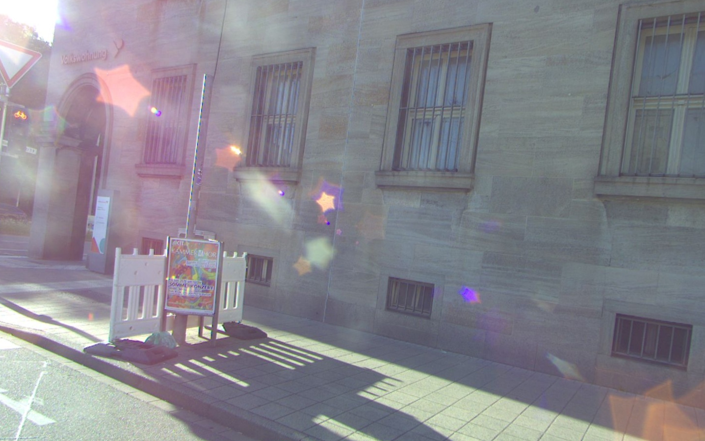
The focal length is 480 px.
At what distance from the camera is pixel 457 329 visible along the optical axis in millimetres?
7021

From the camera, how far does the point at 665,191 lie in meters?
5.72

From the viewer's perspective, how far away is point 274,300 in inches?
358

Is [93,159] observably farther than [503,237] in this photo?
Yes

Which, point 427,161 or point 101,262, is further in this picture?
point 101,262

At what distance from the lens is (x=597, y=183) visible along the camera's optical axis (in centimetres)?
612

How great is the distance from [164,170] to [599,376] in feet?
31.3

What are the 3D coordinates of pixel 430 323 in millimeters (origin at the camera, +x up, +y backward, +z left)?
(-1519, -7273, -1206)

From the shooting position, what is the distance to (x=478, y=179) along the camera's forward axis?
7146mm

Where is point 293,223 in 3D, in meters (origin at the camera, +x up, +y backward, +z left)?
(-0.06, -9.07, 1.09)

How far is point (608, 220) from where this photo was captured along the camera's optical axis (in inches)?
240

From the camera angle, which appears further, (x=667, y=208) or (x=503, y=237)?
(x=503, y=237)

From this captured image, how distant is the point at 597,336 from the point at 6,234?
25.0 meters

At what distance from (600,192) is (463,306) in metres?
2.38

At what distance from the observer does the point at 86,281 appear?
1074 centimetres

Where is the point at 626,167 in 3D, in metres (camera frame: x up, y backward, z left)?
(0.67, -6.25, -3.60)

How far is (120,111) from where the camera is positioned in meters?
12.7

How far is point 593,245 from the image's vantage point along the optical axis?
6.16 meters

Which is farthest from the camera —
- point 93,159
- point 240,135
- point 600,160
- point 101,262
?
point 93,159

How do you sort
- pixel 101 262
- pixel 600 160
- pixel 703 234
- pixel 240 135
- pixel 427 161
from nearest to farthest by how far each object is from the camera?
pixel 703 234
pixel 600 160
pixel 427 161
pixel 240 135
pixel 101 262

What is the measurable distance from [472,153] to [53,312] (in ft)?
22.2

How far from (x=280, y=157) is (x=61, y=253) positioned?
872cm

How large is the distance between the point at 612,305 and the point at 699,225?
1325 millimetres
